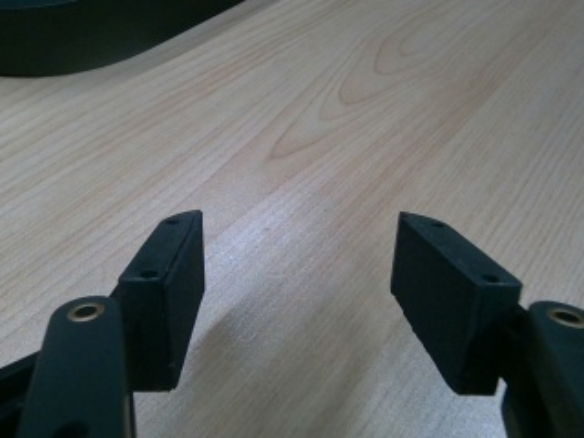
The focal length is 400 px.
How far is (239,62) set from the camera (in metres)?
0.188

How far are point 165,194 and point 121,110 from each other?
51 mm

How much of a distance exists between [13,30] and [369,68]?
15.7cm

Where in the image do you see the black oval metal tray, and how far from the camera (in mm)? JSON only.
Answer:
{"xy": [57, 35], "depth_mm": 159}

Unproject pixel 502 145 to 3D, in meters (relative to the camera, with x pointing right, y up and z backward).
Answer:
(0.086, 0.030, -0.169)

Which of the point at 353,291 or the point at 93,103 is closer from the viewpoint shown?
the point at 353,291

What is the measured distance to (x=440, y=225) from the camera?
92mm

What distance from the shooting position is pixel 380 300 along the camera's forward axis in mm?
125

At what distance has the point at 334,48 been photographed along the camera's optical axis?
0.657 ft

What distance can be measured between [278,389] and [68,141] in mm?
123

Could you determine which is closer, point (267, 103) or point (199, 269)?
point (199, 269)

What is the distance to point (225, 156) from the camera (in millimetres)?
153

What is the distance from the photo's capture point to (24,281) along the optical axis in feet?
0.383

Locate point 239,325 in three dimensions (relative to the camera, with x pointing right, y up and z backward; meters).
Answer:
(-0.016, -0.032, -0.116)

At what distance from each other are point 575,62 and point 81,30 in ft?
0.772

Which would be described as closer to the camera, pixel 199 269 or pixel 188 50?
pixel 199 269

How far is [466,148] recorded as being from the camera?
0.167 meters

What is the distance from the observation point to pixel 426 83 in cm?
18.9
